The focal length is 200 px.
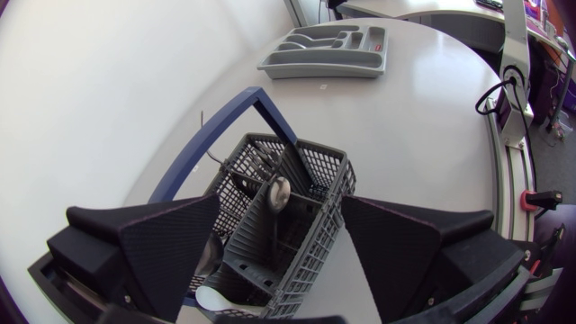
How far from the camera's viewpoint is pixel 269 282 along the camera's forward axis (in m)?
0.182

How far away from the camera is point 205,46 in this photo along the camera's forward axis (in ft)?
2.370

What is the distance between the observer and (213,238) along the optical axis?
0.150m

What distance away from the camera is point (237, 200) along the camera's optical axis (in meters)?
0.280

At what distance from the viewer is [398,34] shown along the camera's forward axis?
20.77 inches

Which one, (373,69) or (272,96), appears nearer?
(373,69)

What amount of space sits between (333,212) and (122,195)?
69.5 centimetres

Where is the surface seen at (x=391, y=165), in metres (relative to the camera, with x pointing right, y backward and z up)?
(0.181, -0.295, -0.030)

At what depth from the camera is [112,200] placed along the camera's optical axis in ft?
1.662

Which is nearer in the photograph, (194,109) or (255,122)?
(255,122)

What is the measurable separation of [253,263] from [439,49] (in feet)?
2.276

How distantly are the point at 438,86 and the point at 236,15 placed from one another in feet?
2.848

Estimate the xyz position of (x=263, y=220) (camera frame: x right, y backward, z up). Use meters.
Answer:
(-0.019, -0.224, -0.084)

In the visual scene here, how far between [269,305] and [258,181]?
0.452 feet

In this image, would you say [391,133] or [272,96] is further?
[272,96]

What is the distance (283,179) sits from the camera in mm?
217

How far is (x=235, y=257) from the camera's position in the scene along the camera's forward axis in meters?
0.200
